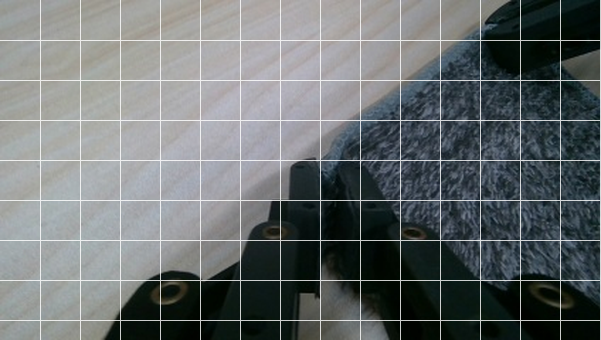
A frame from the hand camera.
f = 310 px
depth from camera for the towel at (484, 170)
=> About 10.2 centimeters.
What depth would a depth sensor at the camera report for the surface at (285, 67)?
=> The surface at (285, 67) sits about 13.6 centimeters away.
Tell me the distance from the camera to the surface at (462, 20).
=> About 16.0 centimeters from the camera.
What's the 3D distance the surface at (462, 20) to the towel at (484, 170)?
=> Roughly 10.1 centimeters.
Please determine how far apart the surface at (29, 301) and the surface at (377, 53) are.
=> ~16.2 centimeters
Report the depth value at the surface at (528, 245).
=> Approximately 9.3 centimeters.
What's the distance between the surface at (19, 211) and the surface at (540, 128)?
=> 19.1 centimeters
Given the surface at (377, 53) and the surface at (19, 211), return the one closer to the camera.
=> Looks like the surface at (19, 211).
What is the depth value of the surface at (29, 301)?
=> 9.3 centimeters from the camera.
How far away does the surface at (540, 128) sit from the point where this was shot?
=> 11.8 centimeters, roughly.
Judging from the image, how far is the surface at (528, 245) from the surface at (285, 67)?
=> Estimated: 11.1 centimeters.
